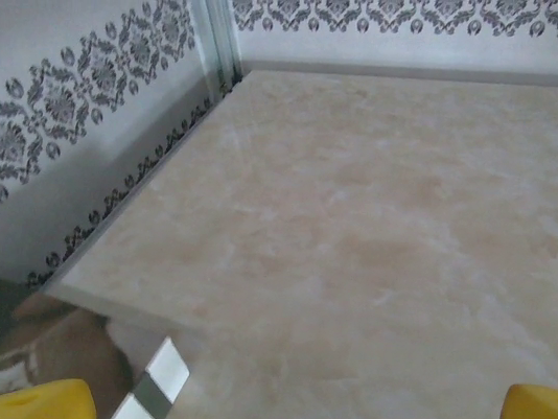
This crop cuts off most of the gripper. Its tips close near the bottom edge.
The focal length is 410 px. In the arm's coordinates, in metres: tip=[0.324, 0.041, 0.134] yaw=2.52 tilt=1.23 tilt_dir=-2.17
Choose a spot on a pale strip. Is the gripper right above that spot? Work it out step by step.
Pale strip: at (138, 413)
Going straight down, the gripper lands: below the image
Error right in the image ≈ -0.083 m
Error up in the image ≈ 0.042 m
Image right, in the arm's axes = (cos(yaw), sin(yaw)) = (cos(2.52), sin(2.52)) = (-0.813, 0.582)
Image up, in the arm's axes = (-sin(yaw), cos(yaw)) = (-0.582, -0.813)
Move = error right * image right + error up * image up = -0.083 * (-0.813, 0.582) + 0.042 * (-0.582, -0.813) = (0.043, -0.082) m
Goal = tip + move = (0.324, 0.041) + (0.043, -0.082) = (0.367, -0.041) m
Length of the move = sqrt(0.043^2 + (-0.082)^2) = 0.093 m
Lined up (within 0.02 m)? 0.093 >= 0.02, so no
